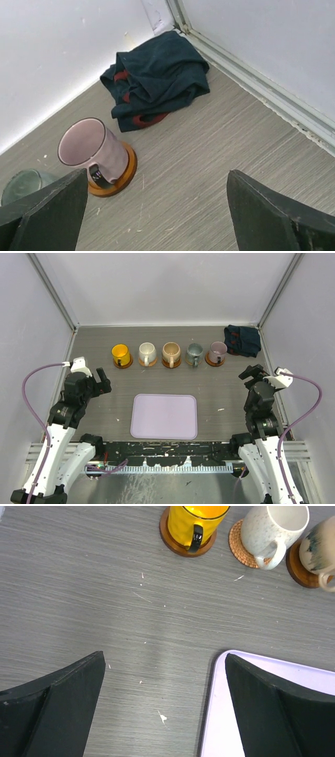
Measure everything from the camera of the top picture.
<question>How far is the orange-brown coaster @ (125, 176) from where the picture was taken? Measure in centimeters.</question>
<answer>46</answer>
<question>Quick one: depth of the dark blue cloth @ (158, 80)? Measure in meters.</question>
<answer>0.48</answer>
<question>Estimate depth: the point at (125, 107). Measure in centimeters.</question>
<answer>51</answer>
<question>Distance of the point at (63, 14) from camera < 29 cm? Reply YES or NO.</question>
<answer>NO.</answer>
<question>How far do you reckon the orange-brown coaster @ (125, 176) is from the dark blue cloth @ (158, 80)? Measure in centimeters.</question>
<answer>17</answer>
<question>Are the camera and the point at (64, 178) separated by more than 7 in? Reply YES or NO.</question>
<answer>NO.</answer>
